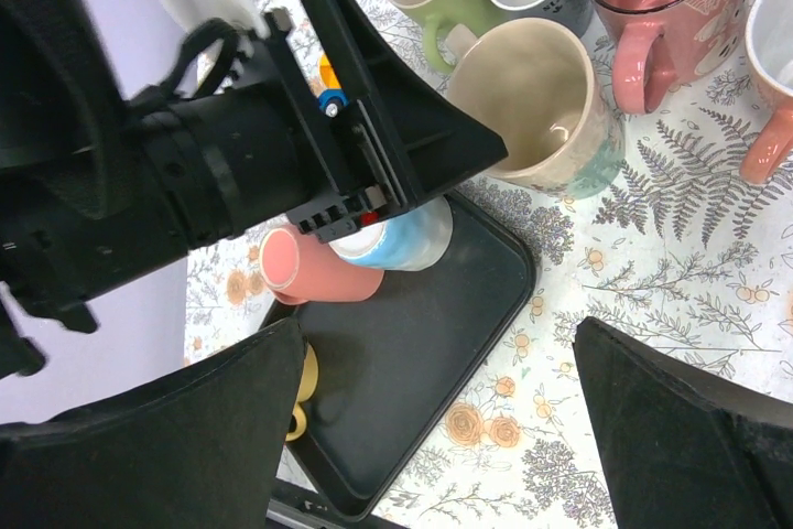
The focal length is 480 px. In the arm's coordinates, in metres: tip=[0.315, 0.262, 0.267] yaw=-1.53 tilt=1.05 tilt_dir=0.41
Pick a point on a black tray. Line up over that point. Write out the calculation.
Black tray: at (405, 342)
Spot straight below the gripper: (622, 312)
Error right in the image ≈ -0.207 m
Error up in the image ≈ -0.031 m
Image right, in the arm's axes = (cos(yaw), sin(yaw)) = (cos(-1.53), sin(-1.53)) = (0.041, -0.999)
Image up, in the arm's axes = (-sin(yaw), cos(yaw)) = (0.999, 0.041)
Move = error right · image right + error up · image up = -0.207 · (0.041, -0.999) + (-0.031) · (0.999, 0.041) = (-0.039, 0.206) m
Goal = tip + move = (0.315, 0.262) + (-0.039, 0.206) = (0.276, 0.468) m
Length of the move = √((-0.039)² + 0.206²) = 0.210 m
Lined up before moving (within 0.02 m)? 0.210 ≥ 0.02, so no
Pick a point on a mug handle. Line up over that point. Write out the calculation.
Mug handle: at (784, 131)
Spot straight below the gripper: (622, 312)
Error right in the image ≈ 0.103 m
Error up in the image ≈ 0.098 m
Image right, in the arm's axes = (cos(yaw), sin(yaw)) = (cos(-1.53), sin(-1.53)) = (0.041, -0.999)
Image up, in the arm's axes = (-sin(yaw), cos(yaw)) = (0.999, 0.041)
Move = error right · image right + error up · image up = 0.103 · (0.041, -0.999) + 0.098 · (0.999, 0.041) = (0.102, -0.099) m
Goal = tip + move = (0.315, 0.262) + (0.102, -0.099) = (0.417, 0.163) m
Length of the move = √(0.102² + (-0.099)²) = 0.142 m
Lined up before moving (within 0.02 m)? 0.142 ≥ 0.02, so no
